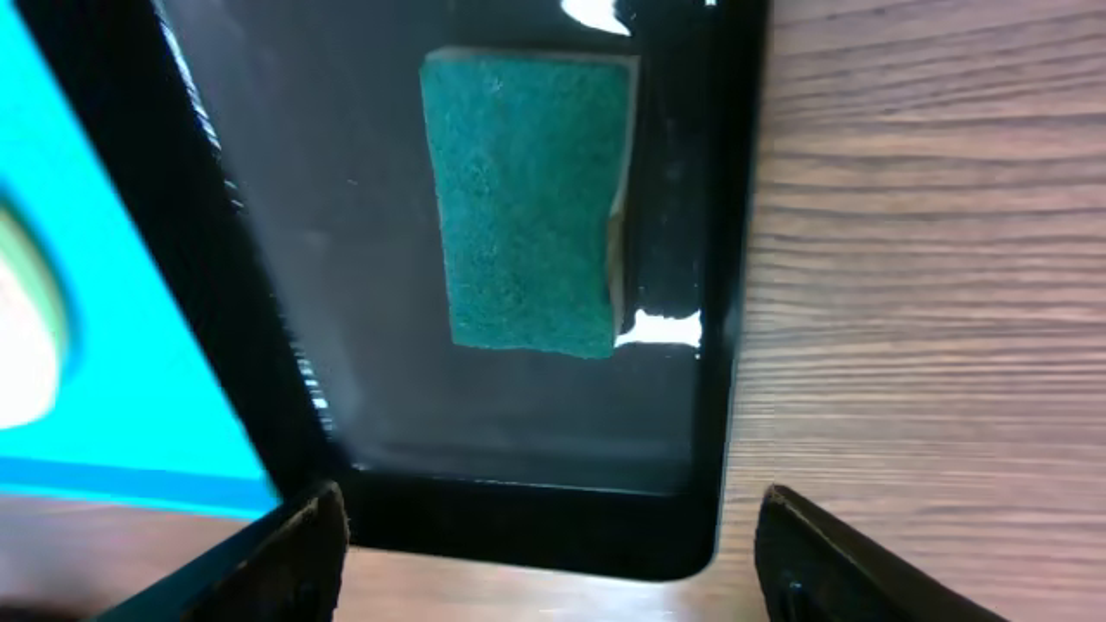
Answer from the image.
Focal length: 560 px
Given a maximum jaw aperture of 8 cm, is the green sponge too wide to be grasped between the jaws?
No
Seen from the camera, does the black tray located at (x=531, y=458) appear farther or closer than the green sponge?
Farther
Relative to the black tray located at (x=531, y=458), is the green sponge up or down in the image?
Up
